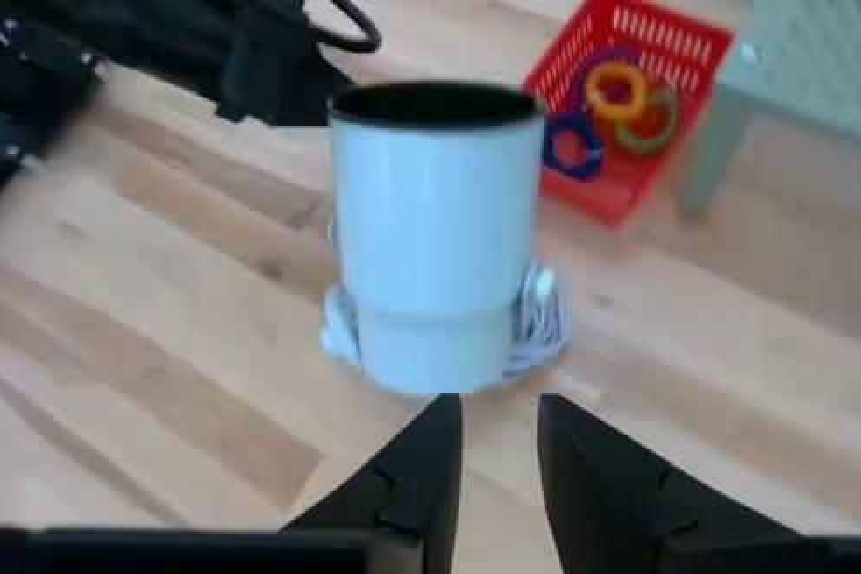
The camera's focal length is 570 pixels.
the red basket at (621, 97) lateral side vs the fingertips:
right
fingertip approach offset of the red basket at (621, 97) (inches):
14
